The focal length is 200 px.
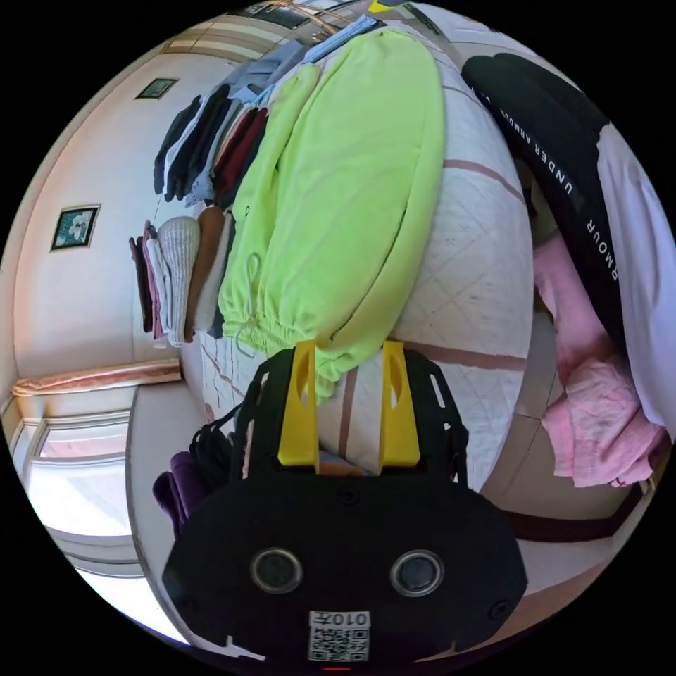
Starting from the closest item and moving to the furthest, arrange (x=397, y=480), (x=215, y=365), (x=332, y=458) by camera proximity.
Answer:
(x=397, y=480) < (x=332, y=458) < (x=215, y=365)

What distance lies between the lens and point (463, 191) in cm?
15.0

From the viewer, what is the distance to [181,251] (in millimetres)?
413

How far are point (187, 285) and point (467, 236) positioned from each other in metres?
0.639

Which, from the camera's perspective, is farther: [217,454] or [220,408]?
[220,408]

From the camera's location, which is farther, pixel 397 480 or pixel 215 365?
pixel 215 365

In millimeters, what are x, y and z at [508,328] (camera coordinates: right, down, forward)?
(165, -16, 151)

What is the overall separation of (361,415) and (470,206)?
0.906ft

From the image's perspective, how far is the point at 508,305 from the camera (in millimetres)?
150

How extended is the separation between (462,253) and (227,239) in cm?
64.5

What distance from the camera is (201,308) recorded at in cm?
50.7

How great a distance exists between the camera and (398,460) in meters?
0.061

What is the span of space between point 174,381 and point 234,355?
1.952 m

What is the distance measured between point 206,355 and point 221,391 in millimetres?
271

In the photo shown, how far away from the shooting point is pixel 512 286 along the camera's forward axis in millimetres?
147

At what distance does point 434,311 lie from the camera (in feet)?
0.609

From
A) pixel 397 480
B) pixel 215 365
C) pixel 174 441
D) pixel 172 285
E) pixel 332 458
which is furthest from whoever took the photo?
pixel 174 441

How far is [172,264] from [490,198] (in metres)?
0.702

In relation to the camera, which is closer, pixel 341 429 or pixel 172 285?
pixel 341 429

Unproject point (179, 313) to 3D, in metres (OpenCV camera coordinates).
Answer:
(-0.454, -0.088, 0.450)

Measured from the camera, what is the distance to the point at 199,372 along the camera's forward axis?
105.2cm

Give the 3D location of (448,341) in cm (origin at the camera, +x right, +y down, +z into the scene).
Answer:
(11.0, -0.3, 18.1)

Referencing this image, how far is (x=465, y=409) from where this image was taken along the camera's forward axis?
17.4 cm
